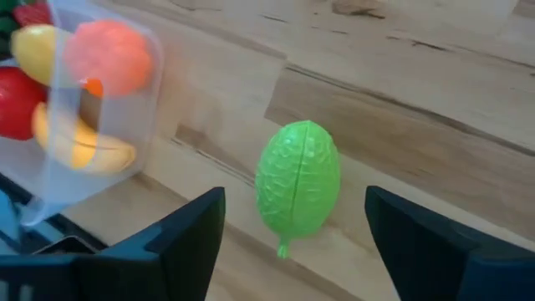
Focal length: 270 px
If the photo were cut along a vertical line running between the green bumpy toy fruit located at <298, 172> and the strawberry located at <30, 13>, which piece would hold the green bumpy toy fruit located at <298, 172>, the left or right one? Right
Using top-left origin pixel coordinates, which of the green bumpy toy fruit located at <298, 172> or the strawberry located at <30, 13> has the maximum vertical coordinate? The green bumpy toy fruit
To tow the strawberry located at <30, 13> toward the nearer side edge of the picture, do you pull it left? Yes
